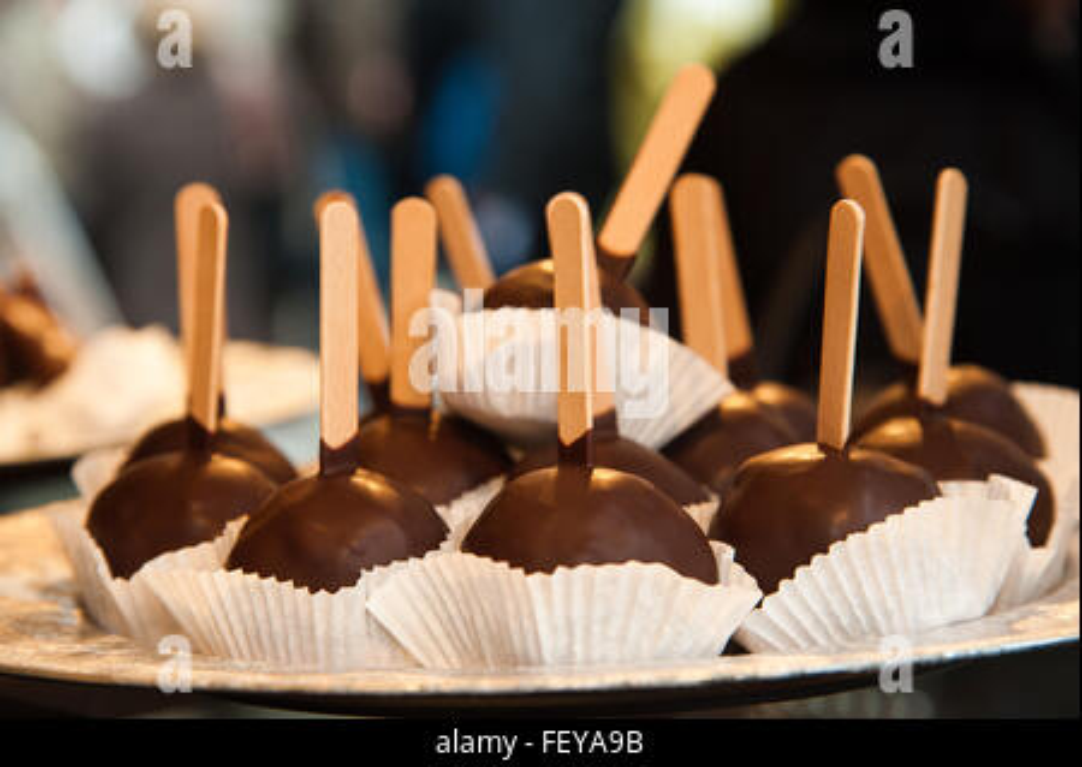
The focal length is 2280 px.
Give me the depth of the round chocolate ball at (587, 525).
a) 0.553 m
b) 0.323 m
a)
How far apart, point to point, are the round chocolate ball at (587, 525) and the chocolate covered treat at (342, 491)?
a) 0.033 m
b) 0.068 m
b)
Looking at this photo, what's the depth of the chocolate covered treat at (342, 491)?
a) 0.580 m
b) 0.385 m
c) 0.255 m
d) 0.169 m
a)
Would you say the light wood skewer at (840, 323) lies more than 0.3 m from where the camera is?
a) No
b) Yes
b)
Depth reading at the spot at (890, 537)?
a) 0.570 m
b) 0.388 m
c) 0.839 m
a)
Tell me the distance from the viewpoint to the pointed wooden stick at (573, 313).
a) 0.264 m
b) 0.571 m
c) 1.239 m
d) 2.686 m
b)
